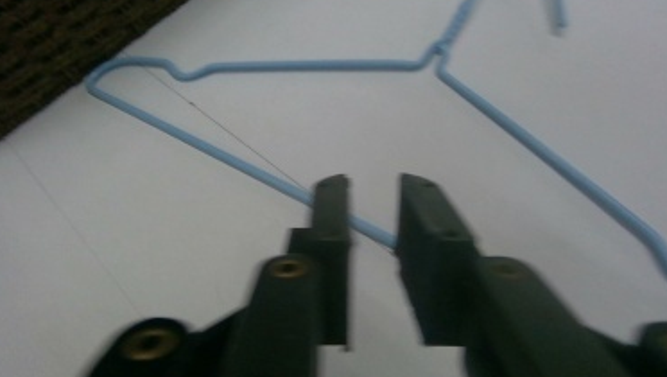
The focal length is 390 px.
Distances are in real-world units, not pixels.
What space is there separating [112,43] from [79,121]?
59mm

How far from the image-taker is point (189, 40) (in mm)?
266

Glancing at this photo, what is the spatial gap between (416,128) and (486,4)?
4.05 inches

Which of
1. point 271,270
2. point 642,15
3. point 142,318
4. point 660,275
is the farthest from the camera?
point 642,15

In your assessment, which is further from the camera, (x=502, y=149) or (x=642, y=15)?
(x=642, y=15)

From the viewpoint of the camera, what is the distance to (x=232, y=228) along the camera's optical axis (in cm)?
18.9

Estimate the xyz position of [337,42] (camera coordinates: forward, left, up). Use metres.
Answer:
(0.241, -0.003, 0.091)

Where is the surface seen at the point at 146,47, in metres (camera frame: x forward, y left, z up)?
(0.270, 0.129, 0.097)

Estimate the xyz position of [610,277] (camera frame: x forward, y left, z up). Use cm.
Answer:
(15.0, -10.8, -3.5)

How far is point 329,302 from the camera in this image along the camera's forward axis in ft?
0.261

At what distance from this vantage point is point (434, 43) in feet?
0.734

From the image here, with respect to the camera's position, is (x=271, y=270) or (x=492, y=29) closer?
(x=271, y=270)

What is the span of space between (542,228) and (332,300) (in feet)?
0.402

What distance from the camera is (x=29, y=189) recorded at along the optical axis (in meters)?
0.222

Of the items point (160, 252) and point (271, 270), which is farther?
point (160, 252)

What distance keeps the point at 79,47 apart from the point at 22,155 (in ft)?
0.250

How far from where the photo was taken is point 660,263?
149 millimetres

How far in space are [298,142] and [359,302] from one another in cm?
9.0

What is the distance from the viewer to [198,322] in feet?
0.555

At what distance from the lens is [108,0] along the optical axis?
0.820ft

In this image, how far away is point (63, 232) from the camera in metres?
0.204

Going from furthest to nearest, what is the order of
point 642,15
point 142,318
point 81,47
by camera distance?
point 81,47, point 642,15, point 142,318

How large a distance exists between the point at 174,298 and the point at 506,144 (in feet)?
0.560
